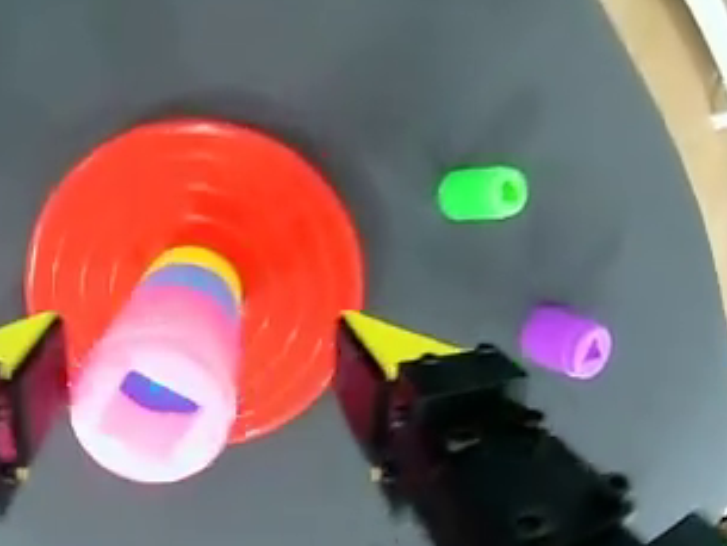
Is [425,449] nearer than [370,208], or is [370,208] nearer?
[425,449]

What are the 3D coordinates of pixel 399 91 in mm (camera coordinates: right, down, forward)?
(22, -98, 268)

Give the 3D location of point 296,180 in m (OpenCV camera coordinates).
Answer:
(-0.032, -0.045, 0.240)

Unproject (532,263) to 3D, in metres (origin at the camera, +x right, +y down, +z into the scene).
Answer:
(0.106, -0.001, 0.305)

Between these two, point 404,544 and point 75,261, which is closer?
point 75,261

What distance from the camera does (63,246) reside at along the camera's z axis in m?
0.212

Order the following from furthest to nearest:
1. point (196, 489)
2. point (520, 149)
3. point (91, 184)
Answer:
point (520, 149) > point (196, 489) > point (91, 184)

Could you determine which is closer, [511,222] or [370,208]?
[370,208]

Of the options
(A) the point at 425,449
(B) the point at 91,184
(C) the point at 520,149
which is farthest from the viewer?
(C) the point at 520,149

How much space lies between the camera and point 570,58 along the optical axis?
29.7cm

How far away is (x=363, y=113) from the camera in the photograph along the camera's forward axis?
0.866 ft

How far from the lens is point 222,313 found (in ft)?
0.495

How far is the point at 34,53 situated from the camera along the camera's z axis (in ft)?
0.690

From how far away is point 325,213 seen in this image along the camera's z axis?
9.67 inches

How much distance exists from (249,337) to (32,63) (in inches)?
7.45

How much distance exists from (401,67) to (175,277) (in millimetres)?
179

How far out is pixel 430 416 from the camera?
0.089 metres

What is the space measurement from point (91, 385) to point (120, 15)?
21.8cm

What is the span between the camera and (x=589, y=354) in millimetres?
268

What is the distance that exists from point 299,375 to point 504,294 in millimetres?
132

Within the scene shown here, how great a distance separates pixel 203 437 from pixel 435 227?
0.669 feet

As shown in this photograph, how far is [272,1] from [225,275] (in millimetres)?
153

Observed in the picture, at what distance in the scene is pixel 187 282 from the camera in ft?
0.515
